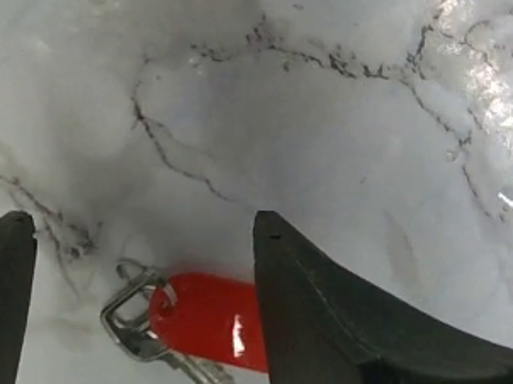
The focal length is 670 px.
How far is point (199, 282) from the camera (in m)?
0.16
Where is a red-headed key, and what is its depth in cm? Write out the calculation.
Location: (202, 315)
Edge pixels: (202, 358), (222, 277)
Span in the image = sqrt((222 - 202)^2 + (358 - 277)^2) = 83 px
True span ≈ 2.1 cm
Distance from the camera = focal length * true span / span in the image = 670 * 2.1 / 83 = 17.0 cm
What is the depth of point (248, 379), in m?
0.17
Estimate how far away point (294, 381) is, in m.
0.10
